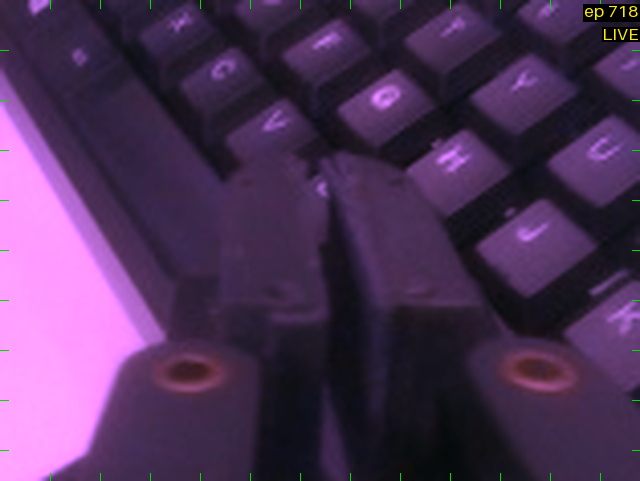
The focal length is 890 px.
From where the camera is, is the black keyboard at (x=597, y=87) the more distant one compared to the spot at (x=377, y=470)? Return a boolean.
True
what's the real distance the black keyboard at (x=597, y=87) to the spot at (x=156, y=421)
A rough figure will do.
About 0.12 meters
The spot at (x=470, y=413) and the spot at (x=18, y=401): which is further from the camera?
The spot at (x=18, y=401)
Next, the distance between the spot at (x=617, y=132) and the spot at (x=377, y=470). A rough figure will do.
About 0.09 meters
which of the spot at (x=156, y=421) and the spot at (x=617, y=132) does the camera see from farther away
The spot at (x=617, y=132)
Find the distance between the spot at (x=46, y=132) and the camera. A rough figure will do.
About 0.18 meters
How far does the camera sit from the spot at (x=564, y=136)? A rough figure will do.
About 0.15 meters
